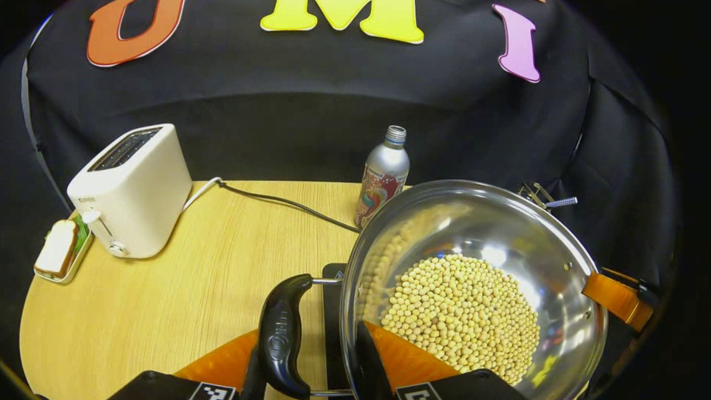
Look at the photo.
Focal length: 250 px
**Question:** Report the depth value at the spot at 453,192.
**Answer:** 21 cm, roughly.

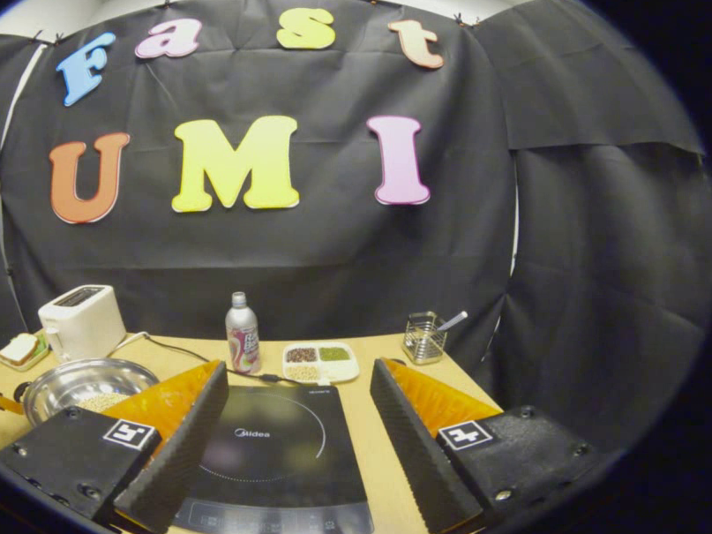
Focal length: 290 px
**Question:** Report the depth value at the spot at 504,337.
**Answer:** 91 cm, roughly.

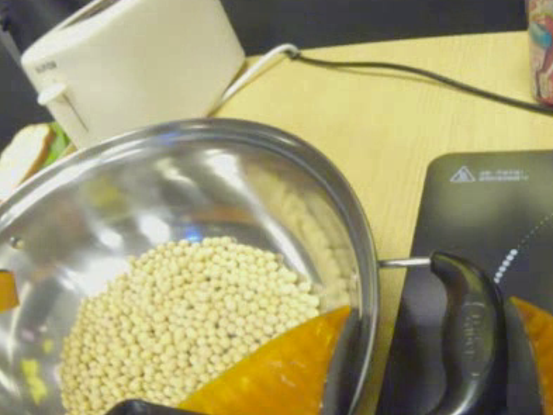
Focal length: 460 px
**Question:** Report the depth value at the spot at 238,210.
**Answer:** 26 cm, roughly.

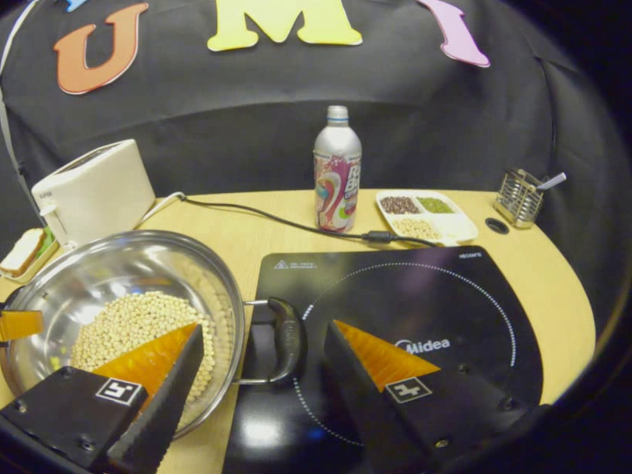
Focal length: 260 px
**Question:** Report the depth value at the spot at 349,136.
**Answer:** 30 cm, roughly.

